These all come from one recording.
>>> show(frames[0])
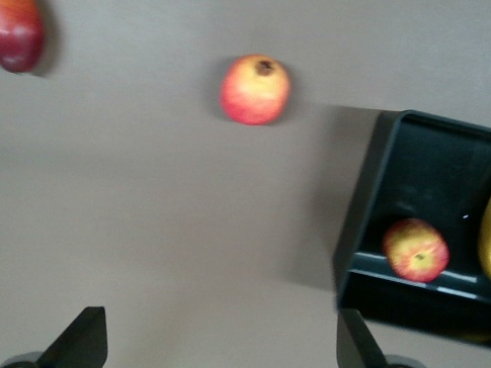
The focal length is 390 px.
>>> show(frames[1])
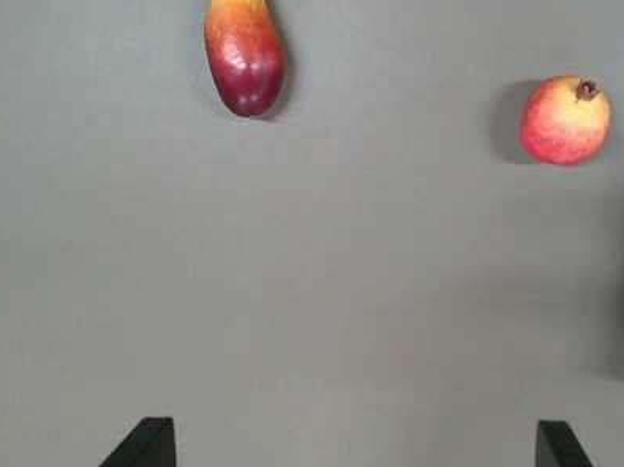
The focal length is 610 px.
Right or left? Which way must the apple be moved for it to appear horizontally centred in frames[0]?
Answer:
left
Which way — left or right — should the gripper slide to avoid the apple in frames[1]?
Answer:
left
